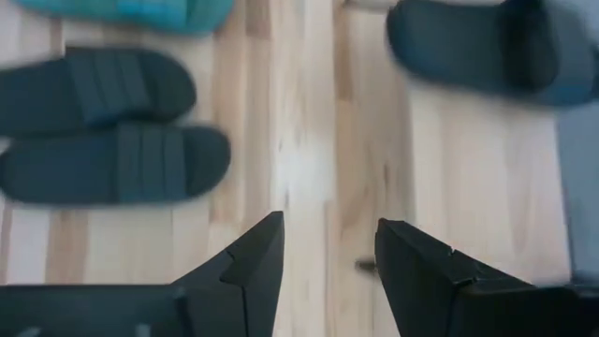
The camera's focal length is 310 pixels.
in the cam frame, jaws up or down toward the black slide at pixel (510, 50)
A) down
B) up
B
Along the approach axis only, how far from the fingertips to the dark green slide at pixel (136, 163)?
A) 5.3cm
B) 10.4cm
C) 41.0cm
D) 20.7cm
D
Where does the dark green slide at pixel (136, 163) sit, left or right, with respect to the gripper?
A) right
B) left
B
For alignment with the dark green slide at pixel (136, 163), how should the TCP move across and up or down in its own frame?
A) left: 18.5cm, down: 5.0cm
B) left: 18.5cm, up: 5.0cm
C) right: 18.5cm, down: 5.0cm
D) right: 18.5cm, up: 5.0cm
A
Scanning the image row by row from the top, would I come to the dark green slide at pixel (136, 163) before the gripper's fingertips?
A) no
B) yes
B
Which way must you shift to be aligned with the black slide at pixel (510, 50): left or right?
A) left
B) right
B
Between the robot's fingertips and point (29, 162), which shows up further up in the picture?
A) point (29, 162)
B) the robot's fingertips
A
